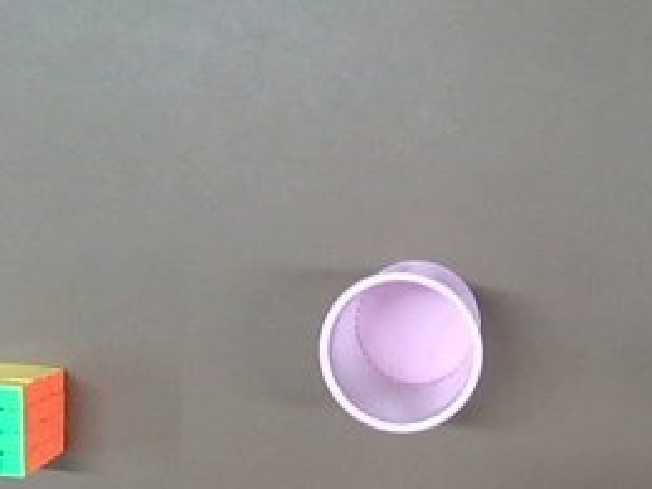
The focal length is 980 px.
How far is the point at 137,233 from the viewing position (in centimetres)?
65.5

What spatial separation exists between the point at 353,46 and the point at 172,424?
0.894ft

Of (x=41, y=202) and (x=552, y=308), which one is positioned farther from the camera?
(x=41, y=202)

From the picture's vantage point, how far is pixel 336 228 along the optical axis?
63.0 centimetres

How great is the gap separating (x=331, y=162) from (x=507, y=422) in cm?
20.0

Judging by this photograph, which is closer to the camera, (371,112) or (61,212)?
(371,112)

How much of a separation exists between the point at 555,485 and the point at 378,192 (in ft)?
0.723

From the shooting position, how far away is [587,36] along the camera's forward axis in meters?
0.592

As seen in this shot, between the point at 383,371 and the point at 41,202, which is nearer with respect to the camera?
the point at 383,371

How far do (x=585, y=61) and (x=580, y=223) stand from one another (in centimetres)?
9.6

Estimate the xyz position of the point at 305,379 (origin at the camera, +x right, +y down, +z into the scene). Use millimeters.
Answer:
(-13, 89, 641)

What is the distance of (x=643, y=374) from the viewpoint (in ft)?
1.965

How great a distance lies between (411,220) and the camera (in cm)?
62.1

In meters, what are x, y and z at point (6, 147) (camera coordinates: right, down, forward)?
(-0.204, -0.060, 0.667)

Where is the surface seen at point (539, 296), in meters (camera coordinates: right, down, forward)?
(0.135, 0.032, 0.608)

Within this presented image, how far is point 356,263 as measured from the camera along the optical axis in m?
0.630

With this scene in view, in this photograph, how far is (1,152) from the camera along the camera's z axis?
0.668m

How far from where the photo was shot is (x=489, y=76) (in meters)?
0.605

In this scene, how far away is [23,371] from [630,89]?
428mm

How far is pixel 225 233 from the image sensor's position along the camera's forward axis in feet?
2.113

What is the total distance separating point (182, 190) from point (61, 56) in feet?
0.364
